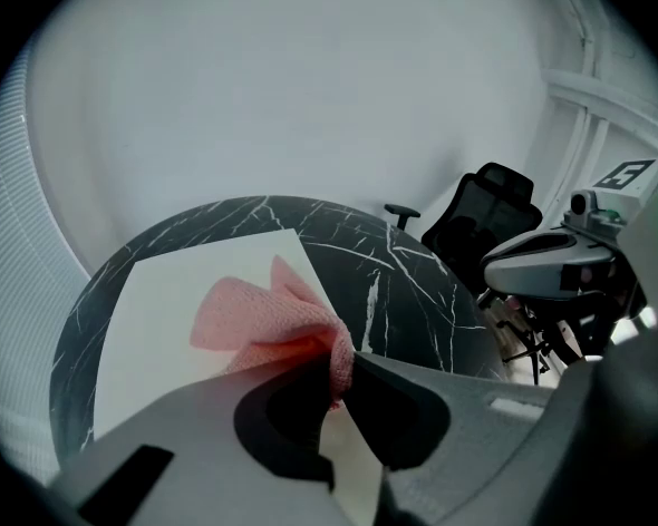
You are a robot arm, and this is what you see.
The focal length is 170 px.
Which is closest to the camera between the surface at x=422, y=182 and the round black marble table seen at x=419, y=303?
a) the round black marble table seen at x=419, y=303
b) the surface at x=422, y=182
a

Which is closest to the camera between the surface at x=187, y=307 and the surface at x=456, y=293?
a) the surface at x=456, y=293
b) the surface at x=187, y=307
b

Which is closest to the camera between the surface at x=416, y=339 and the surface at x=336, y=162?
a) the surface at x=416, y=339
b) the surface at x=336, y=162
a

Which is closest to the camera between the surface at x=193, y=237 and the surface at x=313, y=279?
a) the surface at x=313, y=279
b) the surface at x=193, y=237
a

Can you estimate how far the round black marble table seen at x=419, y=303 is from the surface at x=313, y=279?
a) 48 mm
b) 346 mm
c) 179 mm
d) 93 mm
c

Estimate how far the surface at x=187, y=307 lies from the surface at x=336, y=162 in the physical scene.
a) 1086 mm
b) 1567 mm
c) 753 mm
c

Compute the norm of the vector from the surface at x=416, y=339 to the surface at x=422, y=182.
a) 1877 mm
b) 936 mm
b

